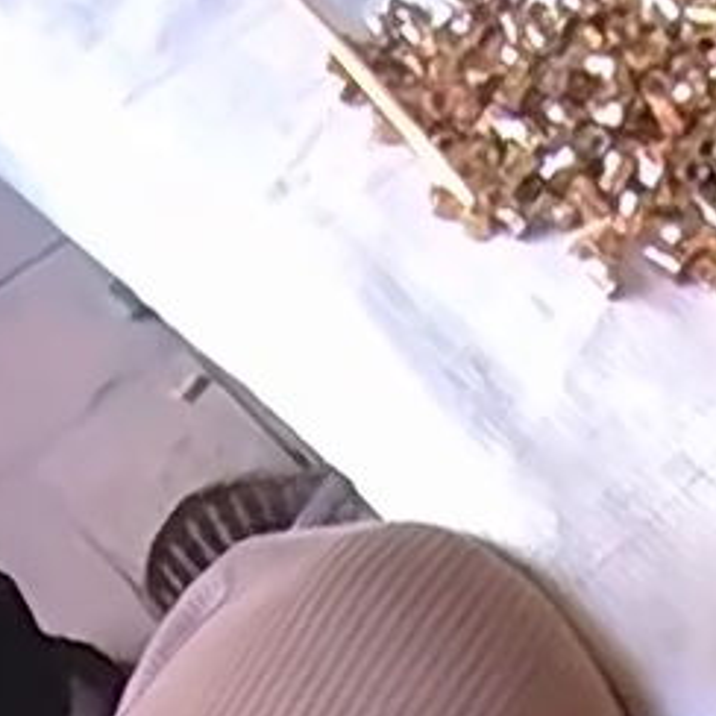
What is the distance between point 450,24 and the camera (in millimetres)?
498

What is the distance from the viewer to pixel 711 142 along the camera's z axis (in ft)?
1.493

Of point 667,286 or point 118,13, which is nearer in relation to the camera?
point 667,286

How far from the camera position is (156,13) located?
524 mm

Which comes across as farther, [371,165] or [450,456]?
[371,165]

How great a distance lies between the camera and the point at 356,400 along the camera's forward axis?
0.427 meters

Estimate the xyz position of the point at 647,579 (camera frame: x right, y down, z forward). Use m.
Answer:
(0.070, 0.054, 0.394)

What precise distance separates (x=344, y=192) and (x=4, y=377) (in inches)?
21.51

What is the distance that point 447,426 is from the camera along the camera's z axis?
0.422 meters

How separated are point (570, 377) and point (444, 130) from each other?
90 mm

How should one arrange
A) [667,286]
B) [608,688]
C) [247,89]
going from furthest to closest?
[247,89], [667,286], [608,688]

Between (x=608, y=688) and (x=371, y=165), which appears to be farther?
(x=371, y=165)

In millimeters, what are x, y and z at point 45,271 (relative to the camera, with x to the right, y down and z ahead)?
(-195, -54, 1042)

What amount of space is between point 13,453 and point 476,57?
1.767ft

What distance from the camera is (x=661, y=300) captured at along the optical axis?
1.455 ft

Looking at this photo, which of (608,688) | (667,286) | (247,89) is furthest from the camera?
(247,89)

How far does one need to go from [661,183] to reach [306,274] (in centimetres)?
10.2

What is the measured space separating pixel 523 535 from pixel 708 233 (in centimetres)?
10.8

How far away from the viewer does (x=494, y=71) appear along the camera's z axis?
1.563 ft

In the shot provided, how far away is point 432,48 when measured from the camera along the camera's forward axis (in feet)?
1.613

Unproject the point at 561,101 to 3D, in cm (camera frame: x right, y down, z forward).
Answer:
(5.8, -7.2, 46.7)

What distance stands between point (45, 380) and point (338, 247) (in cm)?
54.8

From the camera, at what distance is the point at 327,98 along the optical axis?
49.8cm
